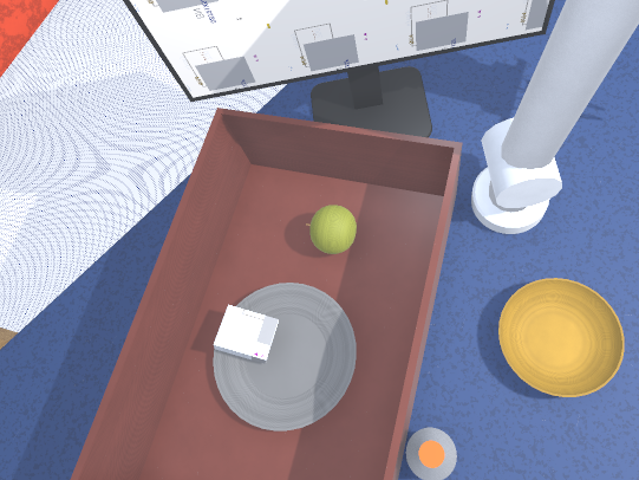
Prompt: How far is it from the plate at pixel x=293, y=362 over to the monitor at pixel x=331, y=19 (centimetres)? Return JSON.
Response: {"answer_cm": 53.7}

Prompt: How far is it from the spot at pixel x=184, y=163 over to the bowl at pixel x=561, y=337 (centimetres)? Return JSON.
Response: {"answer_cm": 171.5}

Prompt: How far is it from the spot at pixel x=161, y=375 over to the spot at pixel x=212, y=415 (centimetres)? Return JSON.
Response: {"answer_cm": 10.4}

